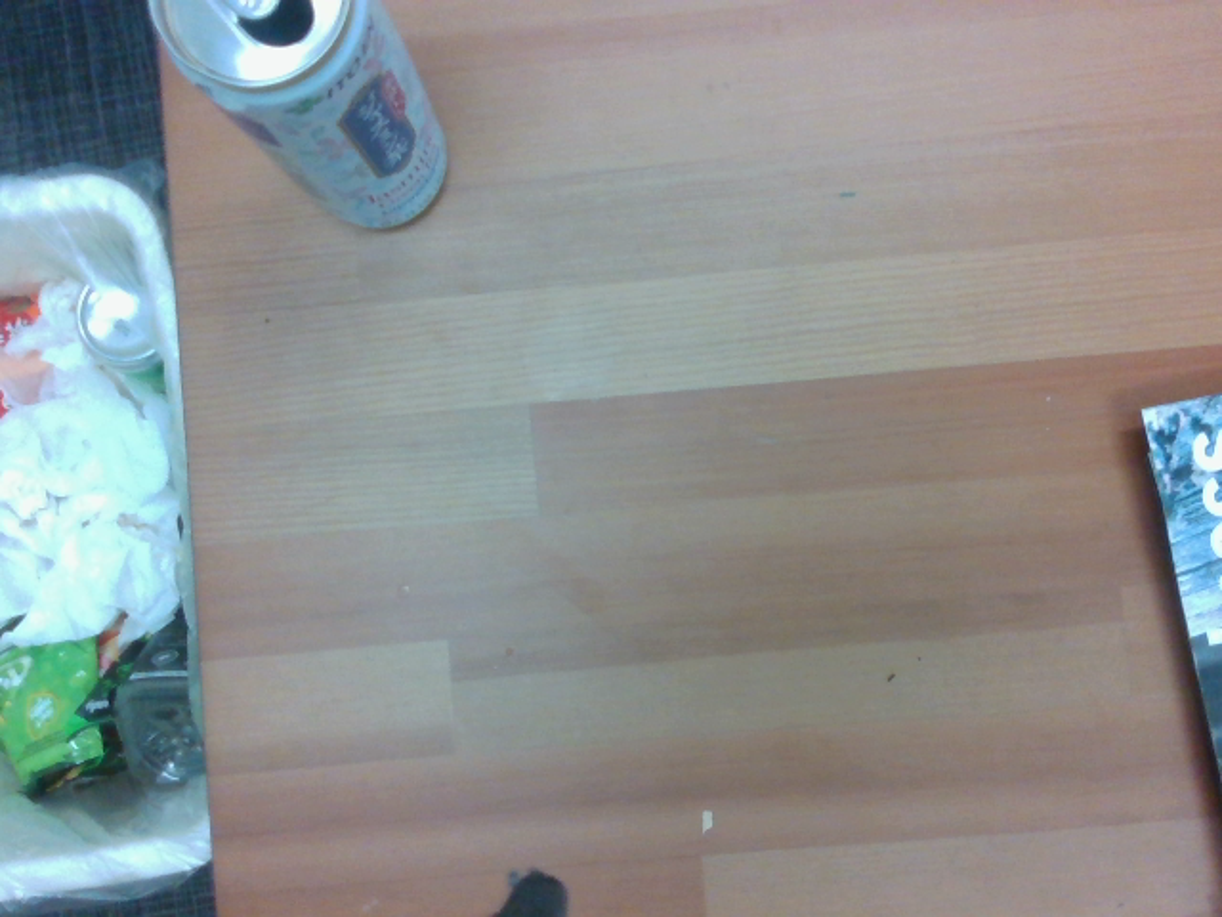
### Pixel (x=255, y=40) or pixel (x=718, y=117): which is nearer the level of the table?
Pixel (x=718, y=117).

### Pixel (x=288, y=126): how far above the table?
0.115 metres.

